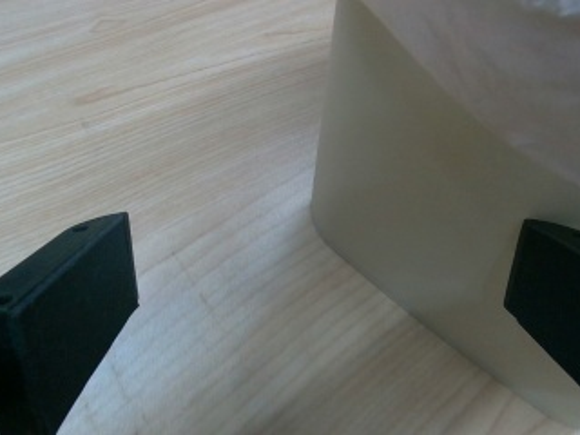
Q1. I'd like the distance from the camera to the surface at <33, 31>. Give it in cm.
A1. ~22.9 cm

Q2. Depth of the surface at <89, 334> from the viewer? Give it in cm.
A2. ~7.1 cm

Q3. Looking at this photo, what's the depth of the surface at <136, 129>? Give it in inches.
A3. ~7.6 in

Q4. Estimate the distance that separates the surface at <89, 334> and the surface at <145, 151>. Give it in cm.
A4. ~13.0 cm

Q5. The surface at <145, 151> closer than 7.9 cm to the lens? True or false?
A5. False

